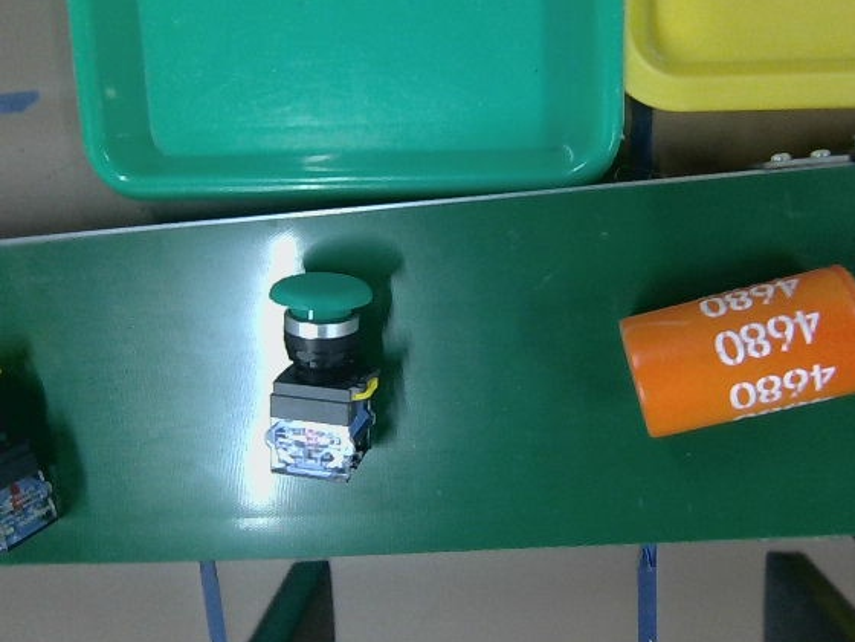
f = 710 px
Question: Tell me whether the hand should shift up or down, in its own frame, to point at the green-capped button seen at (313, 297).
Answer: Up.

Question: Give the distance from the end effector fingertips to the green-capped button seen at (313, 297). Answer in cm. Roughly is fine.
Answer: 14cm.

